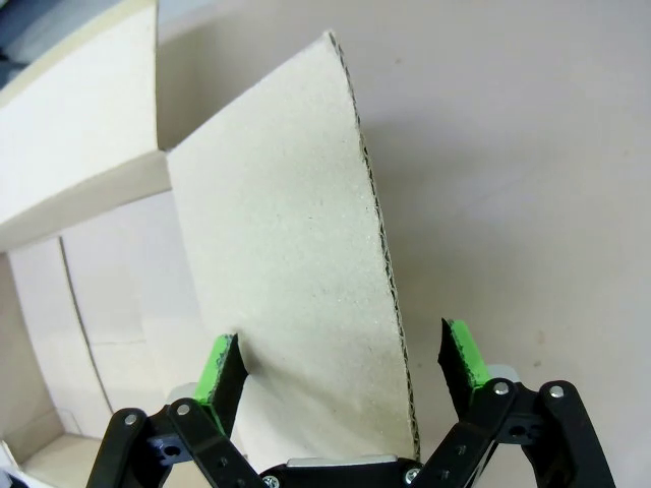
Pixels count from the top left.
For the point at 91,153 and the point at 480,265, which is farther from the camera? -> Looks like the point at 480,265.
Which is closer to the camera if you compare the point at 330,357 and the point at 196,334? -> Pretty sure it's the point at 330,357.
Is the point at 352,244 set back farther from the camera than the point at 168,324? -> no
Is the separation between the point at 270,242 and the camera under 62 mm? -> no
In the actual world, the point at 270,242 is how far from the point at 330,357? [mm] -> Somewhere around 44 mm.
